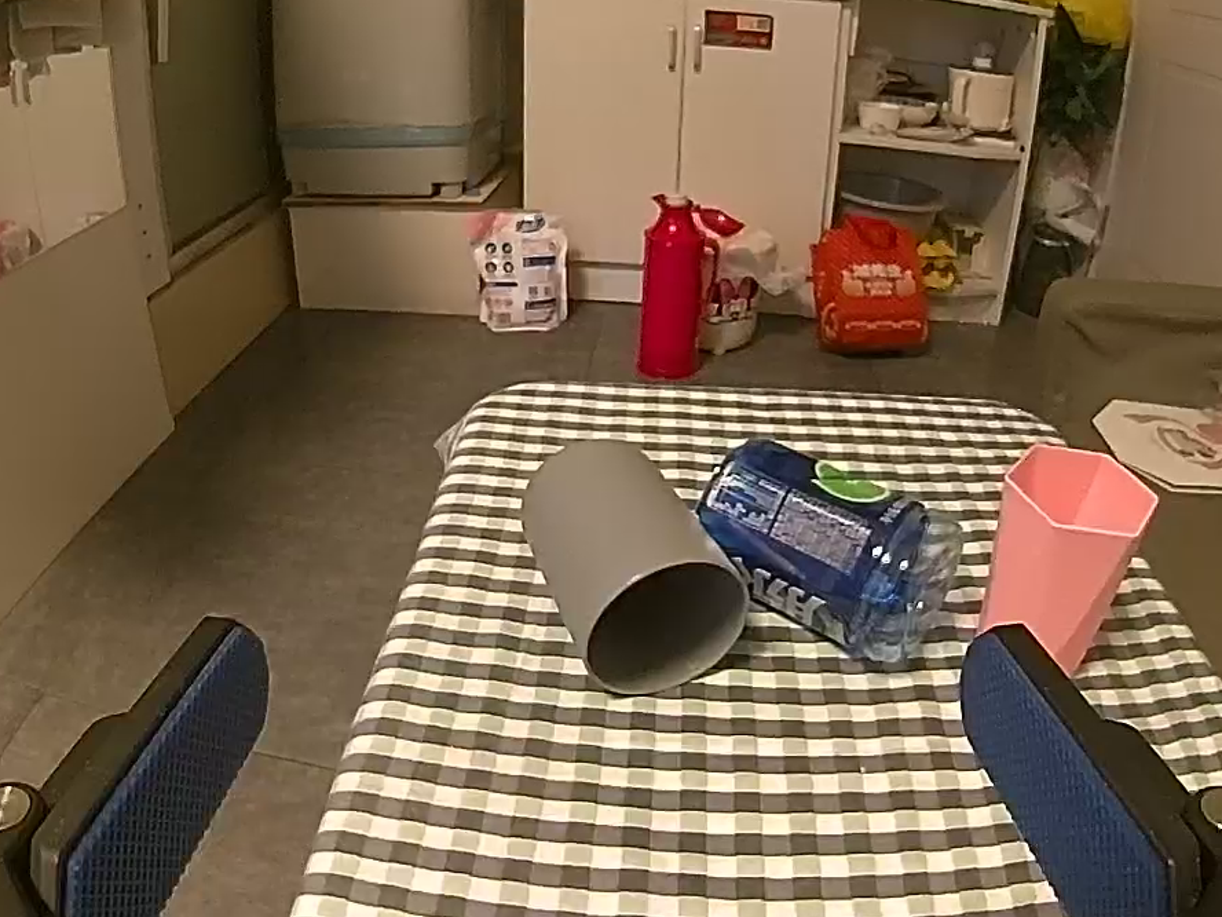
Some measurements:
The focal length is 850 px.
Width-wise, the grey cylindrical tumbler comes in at 6.4 cm.
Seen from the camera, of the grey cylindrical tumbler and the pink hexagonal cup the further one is the grey cylindrical tumbler.
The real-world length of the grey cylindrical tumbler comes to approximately 11.3 cm.
